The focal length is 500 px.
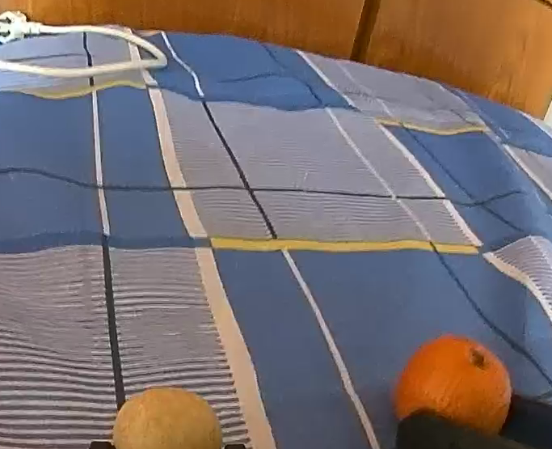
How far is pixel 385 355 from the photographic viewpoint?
0.608 ft

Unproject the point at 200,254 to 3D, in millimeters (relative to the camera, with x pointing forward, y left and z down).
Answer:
(206, 32, 13)

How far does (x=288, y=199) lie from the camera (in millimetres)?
261

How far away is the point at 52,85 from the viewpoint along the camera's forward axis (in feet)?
0.970

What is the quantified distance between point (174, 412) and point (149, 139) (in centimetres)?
20.3

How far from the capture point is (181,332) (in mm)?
167

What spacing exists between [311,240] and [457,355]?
0.105 meters

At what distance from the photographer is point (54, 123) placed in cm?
26.5

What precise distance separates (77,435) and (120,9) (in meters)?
0.423

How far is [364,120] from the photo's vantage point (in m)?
0.374

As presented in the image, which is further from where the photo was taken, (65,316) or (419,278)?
(419,278)

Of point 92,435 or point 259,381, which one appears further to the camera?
point 259,381

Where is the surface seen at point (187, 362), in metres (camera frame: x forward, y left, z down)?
(0.157, 0.029, 0.045)

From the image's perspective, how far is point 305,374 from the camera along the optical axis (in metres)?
0.166

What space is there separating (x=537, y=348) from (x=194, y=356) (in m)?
0.160

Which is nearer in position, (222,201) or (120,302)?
(120,302)

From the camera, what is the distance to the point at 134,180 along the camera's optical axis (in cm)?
24.0

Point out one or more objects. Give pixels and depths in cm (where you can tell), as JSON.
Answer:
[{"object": "round tan fruit", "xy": [166, 434], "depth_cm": 9.9}, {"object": "white cable", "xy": [51, 70]}, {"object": "orange", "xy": [452, 382], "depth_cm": 13.7}]
